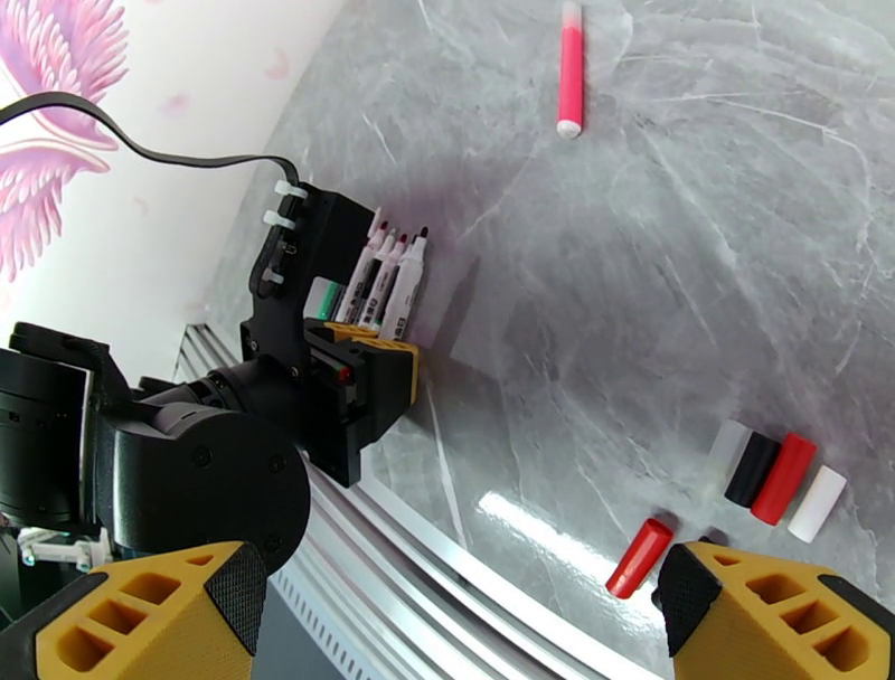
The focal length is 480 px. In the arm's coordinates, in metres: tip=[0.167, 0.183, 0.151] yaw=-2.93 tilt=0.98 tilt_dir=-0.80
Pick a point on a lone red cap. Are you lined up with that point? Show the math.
Lone red cap: pixel (640, 558)
Where the gripper would land if lowered vertically: (654, 518)
Error right in the image: about -0.005 m
Error up in the image: about -0.018 m
Image right, in the arm's axes = (cos(yaw), sin(yaw)) = (cos(-2.93), sin(-2.93)) = (-0.978, -0.210)
Image up, in the arm's axes = (-sin(yaw), cos(yaw)) = (0.210, -0.978)
Move = error right * image right + error up * image up = -0.005 * (-0.978, -0.210) + (-0.018) * (0.210, -0.978) = (0.001, 0.019) m
Target = tip + move = (0.167, 0.183) + (0.001, 0.019) = (0.168, 0.202) m
Length of the move = sqrt(0.001^2 + 0.019^2) = 0.019 m
Lined up (within 0.02 m)? 0.019 < 0.02, so yes
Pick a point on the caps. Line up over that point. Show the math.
Caps: pixel (772, 475)
Where the gripper would land if lowered vertically: (654, 518)
Error right in the image: about 0.057 m
Error up in the image: about 0.013 m
Image right, in the arm's axes = (cos(yaw), sin(yaw)) = (cos(-2.93), sin(-2.93)) = (-0.978, -0.210)
Image up, in the arm's axes = (-sin(yaw), cos(yaw)) = (0.210, -0.978)
Move = error right * image right + error up * image up = 0.057 * (-0.978, -0.210) + 0.013 * (0.210, -0.978) = (-0.053, -0.025) m
Target = tip + move = (0.167, 0.183) + (-0.053, -0.025) = (0.114, 0.158) m
Length of the move = sqrt((-0.053)^2 + (-0.025)^2) = 0.059 m
Already lined up (within 0.02 m)? 0.059 >= 0.02, so no
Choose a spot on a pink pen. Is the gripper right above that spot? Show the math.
Pink pen: pixel (571, 67)
Where the gripper would land if lowered vertically: (654, 518)
Error right in the image: about -0.007 m
Error up in the image: about 0.276 m
Image right, in the arm's axes = (cos(yaw), sin(yaw)) = (cos(-2.93), sin(-2.93)) = (-0.978, -0.210)
Image up, in the arm's axes = (-sin(yaw), cos(yaw)) = (0.210, -0.978)
Move = error right * image right + error up * image up = -0.007 * (-0.978, -0.210) + 0.276 * (0.210, -0.978) = (0.065, -0.268) m
Target = tip + move = (0.167, 0.183) + (0.065, -0.268) = (0.232, -0.085) m
Length of the move = sqrt(0.065^2 + (-0.268)^2) = 0.276 m
Lined up (within 0.02 m)? 0.276 >= 0.02, so no
